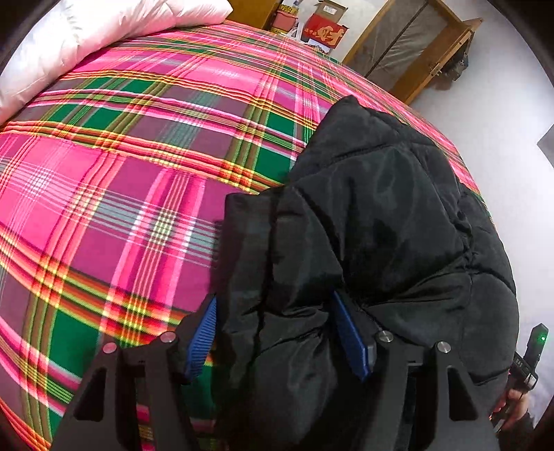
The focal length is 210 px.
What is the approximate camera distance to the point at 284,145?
8.24 inches

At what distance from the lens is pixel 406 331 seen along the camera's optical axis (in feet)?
0.325

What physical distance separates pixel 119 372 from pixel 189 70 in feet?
1.139

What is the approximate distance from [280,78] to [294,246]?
0.355 metres

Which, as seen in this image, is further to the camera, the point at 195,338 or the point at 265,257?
the point at 265,257

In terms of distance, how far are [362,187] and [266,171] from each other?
97 mm

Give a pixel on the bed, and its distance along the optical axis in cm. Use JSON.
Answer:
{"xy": [121, 173], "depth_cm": 13.0}

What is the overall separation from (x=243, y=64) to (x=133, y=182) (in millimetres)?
326

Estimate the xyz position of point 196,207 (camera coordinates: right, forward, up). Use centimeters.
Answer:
(-5.6, 14.5, 2.2)

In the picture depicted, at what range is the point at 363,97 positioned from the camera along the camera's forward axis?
1.598 feet

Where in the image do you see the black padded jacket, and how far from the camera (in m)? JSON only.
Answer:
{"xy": [381, 222], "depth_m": 0.111}

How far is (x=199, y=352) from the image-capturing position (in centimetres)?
7.5

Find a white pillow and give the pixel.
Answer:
(103, 31)

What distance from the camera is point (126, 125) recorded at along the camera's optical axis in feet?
0.484

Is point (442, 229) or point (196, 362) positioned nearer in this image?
point (196, 362)

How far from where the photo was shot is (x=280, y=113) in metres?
0.238

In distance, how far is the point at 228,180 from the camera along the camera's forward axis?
0.165m

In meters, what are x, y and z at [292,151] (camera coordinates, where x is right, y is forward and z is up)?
(0.020, 0.210, 0.091)

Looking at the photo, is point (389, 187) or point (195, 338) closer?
point (195, 338)

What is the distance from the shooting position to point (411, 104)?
186.3 cm
